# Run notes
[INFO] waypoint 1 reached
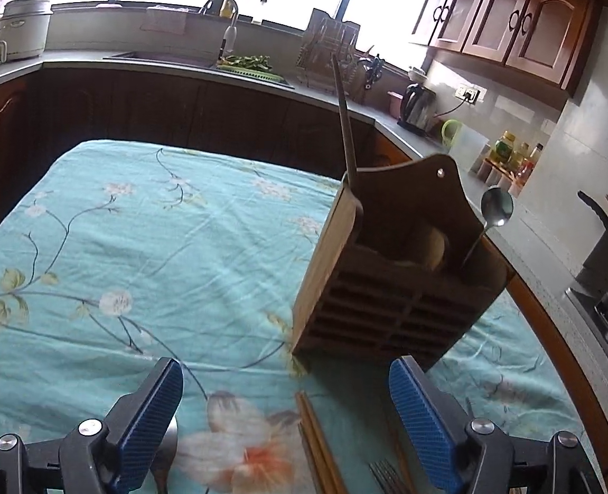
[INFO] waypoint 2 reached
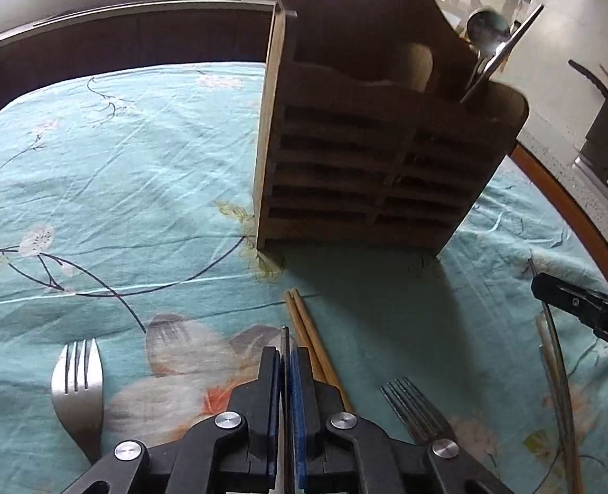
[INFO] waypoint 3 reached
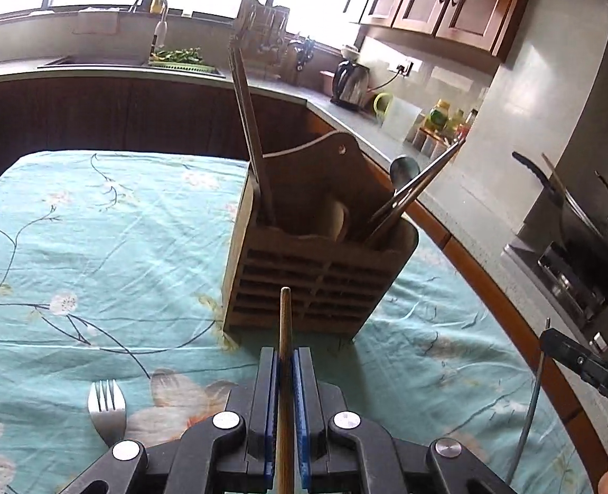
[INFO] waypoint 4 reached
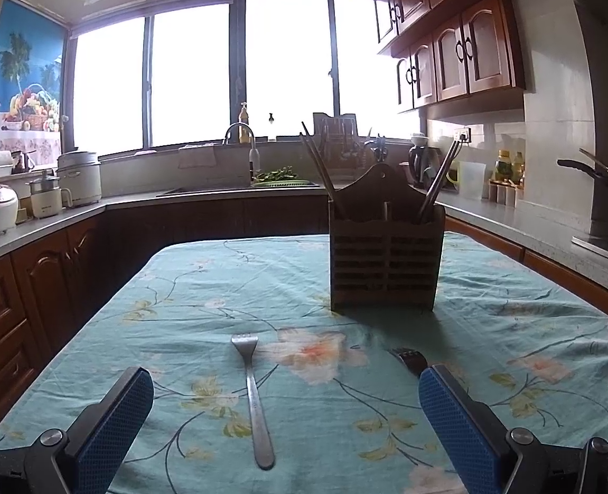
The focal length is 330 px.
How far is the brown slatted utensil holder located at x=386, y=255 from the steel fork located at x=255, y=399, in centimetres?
23.2 cm
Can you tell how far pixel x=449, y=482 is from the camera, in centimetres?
15.5 cm
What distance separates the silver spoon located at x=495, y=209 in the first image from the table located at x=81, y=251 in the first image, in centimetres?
39.1 cm
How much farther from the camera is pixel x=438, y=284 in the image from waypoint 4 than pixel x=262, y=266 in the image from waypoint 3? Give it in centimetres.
23.5 cm
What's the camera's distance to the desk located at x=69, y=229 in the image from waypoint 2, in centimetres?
17.8 cm
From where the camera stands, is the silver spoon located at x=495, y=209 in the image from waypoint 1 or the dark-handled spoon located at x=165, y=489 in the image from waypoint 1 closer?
The dark-handled spoon
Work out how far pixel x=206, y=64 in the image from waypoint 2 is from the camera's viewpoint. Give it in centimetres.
42.4 cm
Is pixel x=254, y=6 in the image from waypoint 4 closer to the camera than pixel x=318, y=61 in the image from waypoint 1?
Nope
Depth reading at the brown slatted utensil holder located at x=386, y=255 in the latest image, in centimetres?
38.9 cm
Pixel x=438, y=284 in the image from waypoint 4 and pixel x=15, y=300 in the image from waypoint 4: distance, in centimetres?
115.1 cm
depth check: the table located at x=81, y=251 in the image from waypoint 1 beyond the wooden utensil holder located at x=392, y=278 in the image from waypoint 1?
Yep
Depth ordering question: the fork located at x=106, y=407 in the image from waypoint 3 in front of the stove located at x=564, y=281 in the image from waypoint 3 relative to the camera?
Yep
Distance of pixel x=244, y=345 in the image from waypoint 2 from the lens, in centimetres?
15.6 cm
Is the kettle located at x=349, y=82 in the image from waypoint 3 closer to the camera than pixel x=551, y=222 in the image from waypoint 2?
Nope
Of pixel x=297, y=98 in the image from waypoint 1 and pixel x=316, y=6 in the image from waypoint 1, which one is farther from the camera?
Pixel x=316, y=6 in the image from waypoint 1
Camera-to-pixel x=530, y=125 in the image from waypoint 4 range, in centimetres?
88.5 cm
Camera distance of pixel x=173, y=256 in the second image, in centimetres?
18.3 cm
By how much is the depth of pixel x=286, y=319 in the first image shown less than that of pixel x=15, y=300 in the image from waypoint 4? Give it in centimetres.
42.3 cm
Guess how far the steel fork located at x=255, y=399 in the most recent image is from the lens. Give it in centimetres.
24.5 cm
